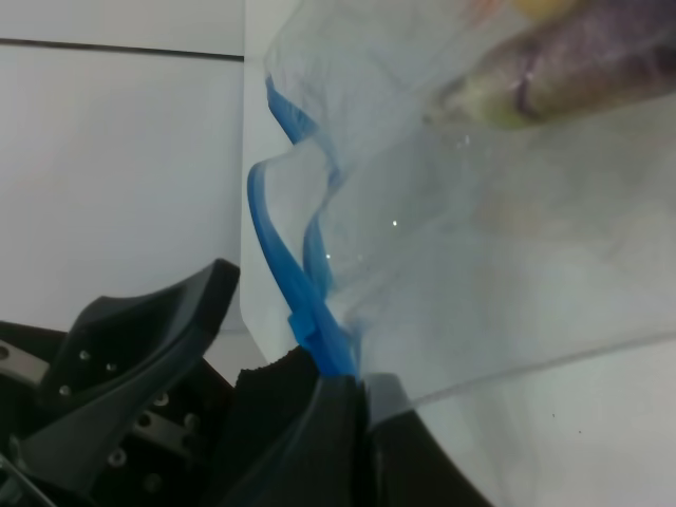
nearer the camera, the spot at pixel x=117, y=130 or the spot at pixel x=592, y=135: The spot at pixel x=592, y=135
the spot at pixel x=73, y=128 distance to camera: 29 in
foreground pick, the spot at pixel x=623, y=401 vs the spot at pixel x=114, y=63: The spot at pixel x=623, y=401
